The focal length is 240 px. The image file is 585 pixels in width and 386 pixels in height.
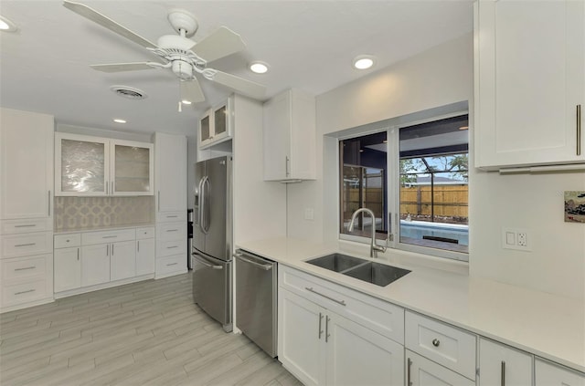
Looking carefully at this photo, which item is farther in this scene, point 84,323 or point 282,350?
point 84,323

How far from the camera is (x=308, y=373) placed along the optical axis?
65.0 inches

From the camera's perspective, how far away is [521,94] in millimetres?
1072

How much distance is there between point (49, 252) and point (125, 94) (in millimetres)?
2350

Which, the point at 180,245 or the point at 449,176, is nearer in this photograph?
the point at 449,176

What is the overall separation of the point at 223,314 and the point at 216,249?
2.10ft

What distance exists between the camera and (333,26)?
1.45 m

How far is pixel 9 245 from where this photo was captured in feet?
9.33

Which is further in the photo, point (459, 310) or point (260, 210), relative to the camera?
point (260, 210)

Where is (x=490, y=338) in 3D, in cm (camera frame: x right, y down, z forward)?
(75, 55, 92)

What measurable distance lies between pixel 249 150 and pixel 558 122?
218 centimetres

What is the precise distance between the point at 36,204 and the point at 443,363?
4.33m

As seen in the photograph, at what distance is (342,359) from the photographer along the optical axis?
1.44 metres

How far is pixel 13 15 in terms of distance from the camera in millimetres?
1342

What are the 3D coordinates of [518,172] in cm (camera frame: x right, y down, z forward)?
(117, -11, 125)

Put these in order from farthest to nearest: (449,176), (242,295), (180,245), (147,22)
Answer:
(180,245) > (242,295) > (449,176) > (147,22)

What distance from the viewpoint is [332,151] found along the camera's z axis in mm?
2533

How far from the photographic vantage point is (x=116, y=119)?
10.9 feet

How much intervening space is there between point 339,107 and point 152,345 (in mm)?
2797

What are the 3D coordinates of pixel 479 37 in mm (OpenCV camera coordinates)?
(921, -766, 1190)

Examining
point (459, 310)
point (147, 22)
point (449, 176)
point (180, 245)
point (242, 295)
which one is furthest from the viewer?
point (180, 245)

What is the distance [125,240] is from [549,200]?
459 centimetres

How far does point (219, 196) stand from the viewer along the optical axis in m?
2.41
